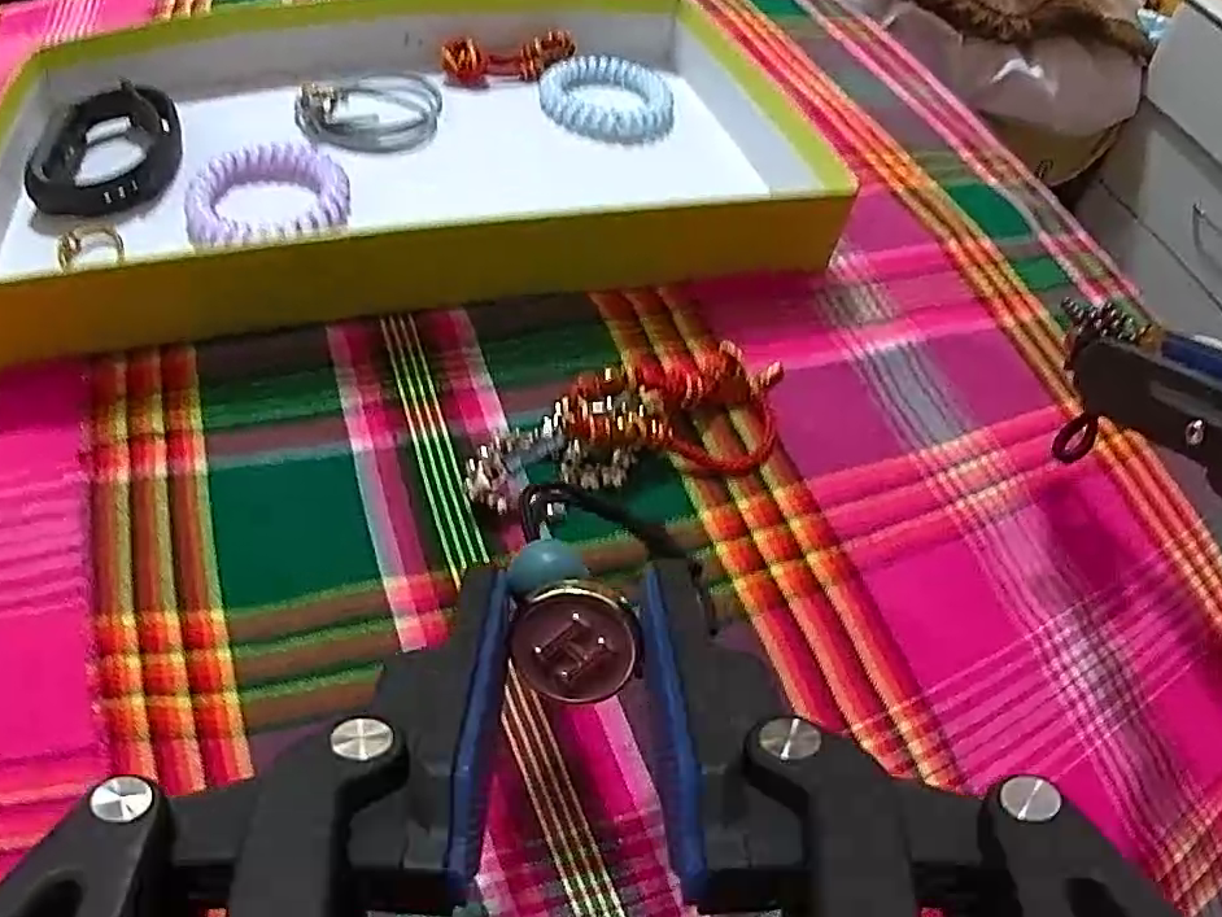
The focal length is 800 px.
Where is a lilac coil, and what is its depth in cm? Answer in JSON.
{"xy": [267, 196], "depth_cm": 24.2}
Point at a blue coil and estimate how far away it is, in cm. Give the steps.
Location: (607, 99)
Edges: (537, 82), (678, 117)
Size in the image = √((678 − 537)² + (117 − 82)²) = 145 px
Real size ≈ 5.7 cm
Depth = focal length × real size ÷ size in the image = 800 × 5.7 ÷ 145 = 31.4 cm
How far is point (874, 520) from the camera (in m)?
0.195
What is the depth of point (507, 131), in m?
0.284
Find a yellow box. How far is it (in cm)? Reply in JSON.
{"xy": [387, 274], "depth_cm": 20.4}
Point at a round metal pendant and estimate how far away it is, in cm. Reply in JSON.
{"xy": [577, 645], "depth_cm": 11.2}
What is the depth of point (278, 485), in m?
0.179
